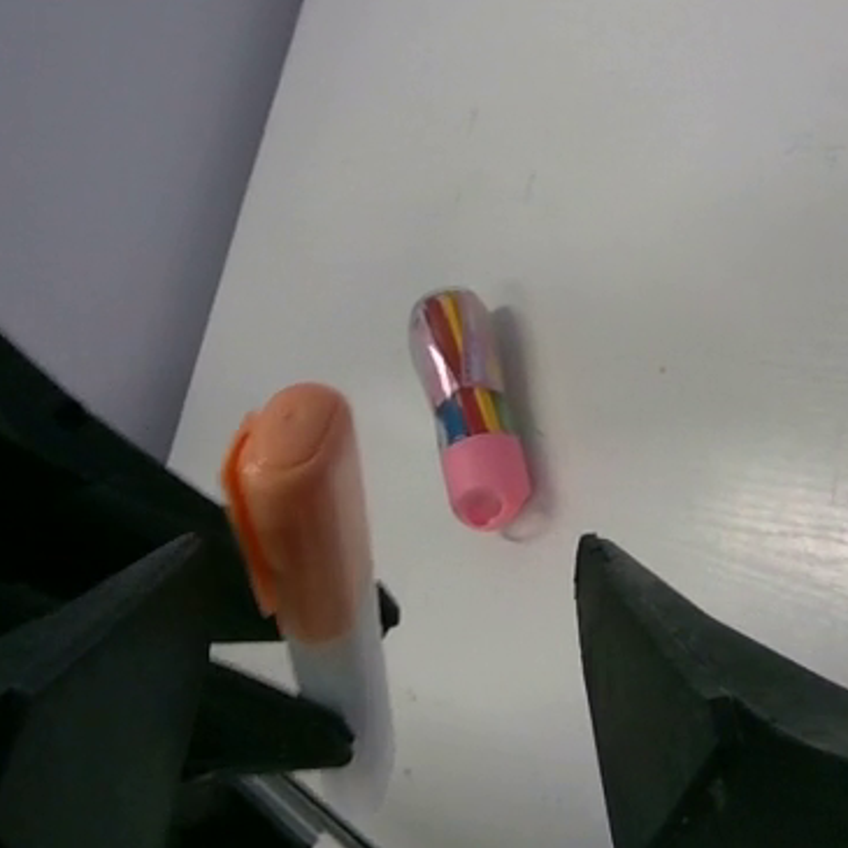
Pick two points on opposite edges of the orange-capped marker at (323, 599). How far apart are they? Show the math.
True span: about 1.9 cm
Endpoints: (262, 608), (375, 593)
Span in pixels = sqrt((375 - 262)^2 + (608 - 593)^2) = 114 px
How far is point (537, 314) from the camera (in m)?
0.491
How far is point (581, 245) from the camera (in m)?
0.478
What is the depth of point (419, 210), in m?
0.599
